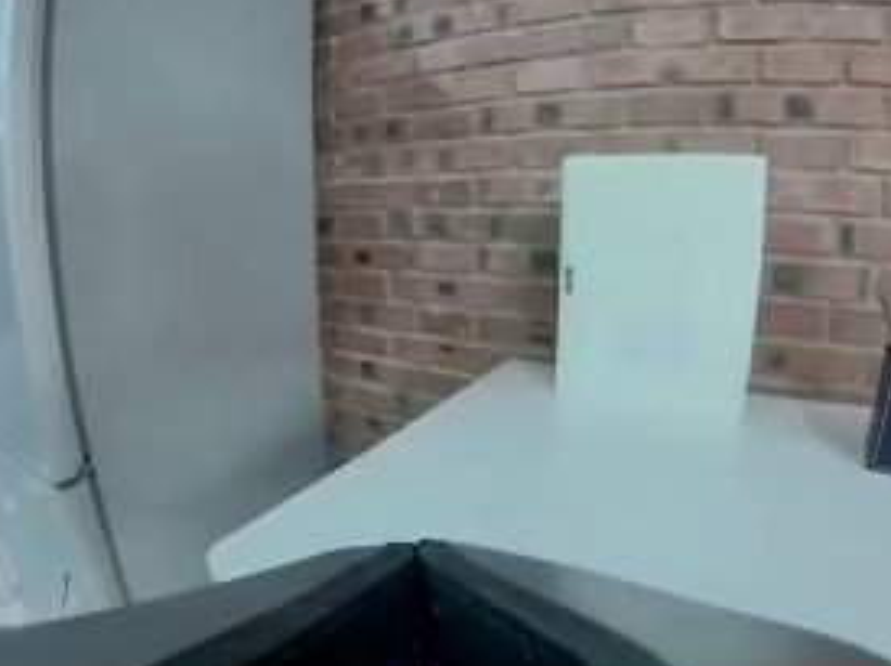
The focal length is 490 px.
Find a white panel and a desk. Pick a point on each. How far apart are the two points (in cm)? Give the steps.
White panel: at (668, 284), depth ≈ 57.3 cm
Desk: at (863, 566), depth ≈ 29.6 cm
Difference in the image plane ≈ 24.0 cm
Depth difference = 57.3 - 29.6 = 27.7 cm
Distance = √(difference in the image plane² + depth difference²) = √(24.0² + 27.7²) = 36.7 cm
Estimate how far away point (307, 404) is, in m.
0.949
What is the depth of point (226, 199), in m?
0.725
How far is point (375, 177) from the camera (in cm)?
90.9
